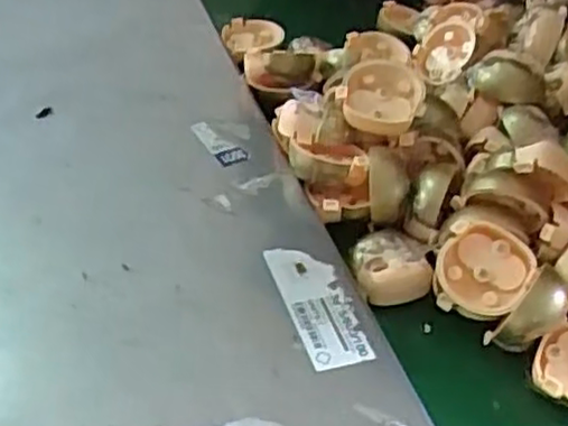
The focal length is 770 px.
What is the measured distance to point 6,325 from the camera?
0.36 m

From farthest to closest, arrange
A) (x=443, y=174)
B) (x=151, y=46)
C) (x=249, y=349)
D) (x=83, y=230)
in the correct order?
1. (x=151, y=46)
2. (x=443, y=174)
3. (x=83, y=230)
4. (x=249, y=349)

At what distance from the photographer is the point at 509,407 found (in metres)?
0.39

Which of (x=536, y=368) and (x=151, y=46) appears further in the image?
(x=151, y=46)

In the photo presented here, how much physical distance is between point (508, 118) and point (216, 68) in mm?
195

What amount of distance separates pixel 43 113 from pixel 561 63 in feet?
1.14

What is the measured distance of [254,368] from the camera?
0.36 meters

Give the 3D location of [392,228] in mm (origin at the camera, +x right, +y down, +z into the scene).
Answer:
(64, 9, 453)

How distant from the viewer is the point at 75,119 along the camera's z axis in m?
0.48

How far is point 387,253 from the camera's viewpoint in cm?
42.7

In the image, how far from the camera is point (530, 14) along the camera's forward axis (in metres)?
0.56

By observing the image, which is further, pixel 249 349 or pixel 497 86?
pixel 497 86

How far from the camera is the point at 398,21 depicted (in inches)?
24.72

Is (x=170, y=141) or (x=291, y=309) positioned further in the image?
(x=170, y=141)

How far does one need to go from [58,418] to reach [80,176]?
0.16 meters

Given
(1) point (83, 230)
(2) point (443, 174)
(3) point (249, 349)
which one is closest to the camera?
(3) point (249, 349)

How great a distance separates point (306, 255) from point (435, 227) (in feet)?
0.28

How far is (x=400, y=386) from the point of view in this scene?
363 millimetres

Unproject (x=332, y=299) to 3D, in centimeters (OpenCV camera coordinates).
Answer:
(2.5, 4.5, 39.6)

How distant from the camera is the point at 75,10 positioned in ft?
1.89

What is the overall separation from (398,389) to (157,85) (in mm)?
258

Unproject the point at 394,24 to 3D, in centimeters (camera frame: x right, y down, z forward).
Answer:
(8.9, -15.2, 62.4)

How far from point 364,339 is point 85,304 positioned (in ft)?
0.46
